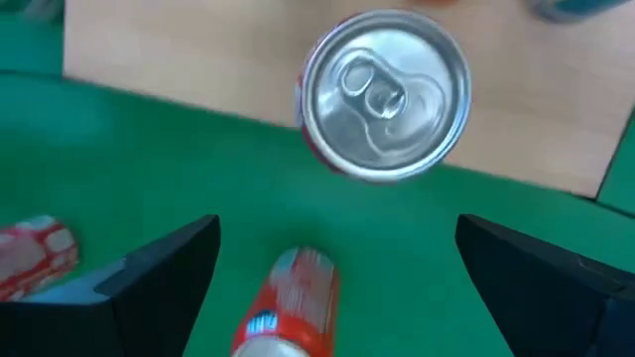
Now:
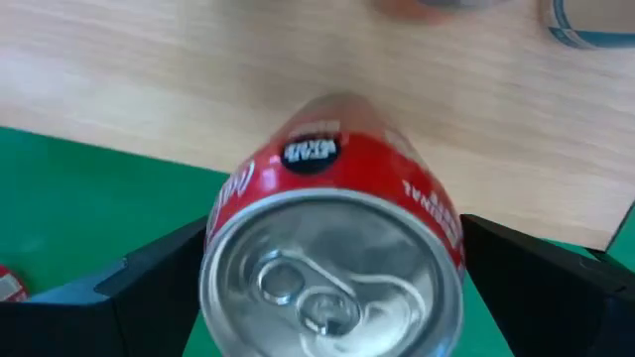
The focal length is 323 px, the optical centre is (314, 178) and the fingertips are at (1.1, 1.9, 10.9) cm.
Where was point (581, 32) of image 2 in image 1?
[556, 0]
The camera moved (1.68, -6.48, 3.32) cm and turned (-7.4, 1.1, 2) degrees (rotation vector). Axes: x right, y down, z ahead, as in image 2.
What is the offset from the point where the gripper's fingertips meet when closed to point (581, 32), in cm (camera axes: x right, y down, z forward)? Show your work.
Match in image 1: (556, 0)
Lens distortion: small
Without the rotation = (556, 0) rotated by (7.4, -1.1, -2) degrees = (559, -65)
Shift in y = -65 − 32 = -97 px
Pixels from centre = -65 − 178 = -243 px
Depth = (focal length × move down − pixels from centre × move ahead) / shift = (323 × (-6.48) − (-243) × 3.32) / (-97) = (-2093.04 − (-806.76)) / (-97) = -1286.28 / (-97) = 13.3 cm
Right of the camera ≈ 11.2 cm
Down from the camera ≈ -6.1 cm
From the fingertips = (right, down, depth) − fingertips = (11.2, -6.1, 13.3) − (1.1, 1.9, 10.9) = (10.1, -8.0, 2.4) cm
Between the fingers? no
